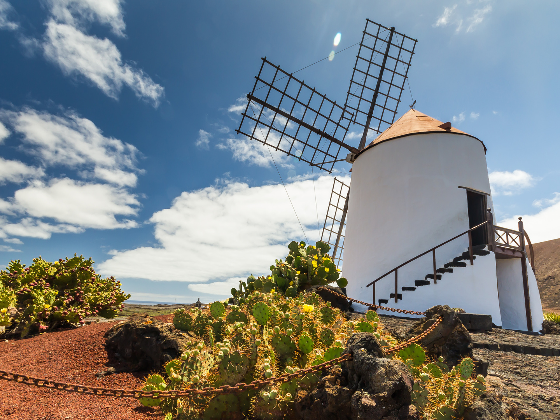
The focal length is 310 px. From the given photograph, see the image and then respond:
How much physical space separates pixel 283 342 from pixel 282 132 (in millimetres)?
10742

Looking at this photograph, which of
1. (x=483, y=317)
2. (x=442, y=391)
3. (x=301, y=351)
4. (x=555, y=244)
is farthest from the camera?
(x=555, y=244)

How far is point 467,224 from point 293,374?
8.60 metres

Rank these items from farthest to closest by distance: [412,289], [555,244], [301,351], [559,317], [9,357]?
[555,244]
[559,317]
[412,289]
[9,357]
[301,351]

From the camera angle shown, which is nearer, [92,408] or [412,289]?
[92,408]

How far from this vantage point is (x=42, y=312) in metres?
5.62

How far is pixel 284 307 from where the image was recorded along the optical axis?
3971mm

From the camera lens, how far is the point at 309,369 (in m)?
2.23

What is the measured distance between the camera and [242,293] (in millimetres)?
6871

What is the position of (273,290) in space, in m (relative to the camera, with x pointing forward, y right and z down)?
(5.92, -0.12, 1.53)

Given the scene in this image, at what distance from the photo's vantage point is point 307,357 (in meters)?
2.71

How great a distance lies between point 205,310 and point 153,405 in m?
2.76

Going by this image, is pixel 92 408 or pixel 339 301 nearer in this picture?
pixel 92 408

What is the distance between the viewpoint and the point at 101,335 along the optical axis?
501 cm

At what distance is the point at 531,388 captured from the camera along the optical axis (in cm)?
322

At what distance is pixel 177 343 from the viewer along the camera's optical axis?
399 cm

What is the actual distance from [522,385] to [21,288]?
7.81 metres

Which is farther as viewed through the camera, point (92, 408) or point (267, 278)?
point (267, 278)

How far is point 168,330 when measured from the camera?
431cm

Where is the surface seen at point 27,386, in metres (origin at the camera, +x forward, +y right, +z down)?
(3.39, -2.79, 1.95)

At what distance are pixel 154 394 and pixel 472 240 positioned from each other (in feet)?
34.5

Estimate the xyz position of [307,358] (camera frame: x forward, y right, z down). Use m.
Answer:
(2.75, 0.24, 1.32)

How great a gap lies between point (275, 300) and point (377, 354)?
2494 millimetres
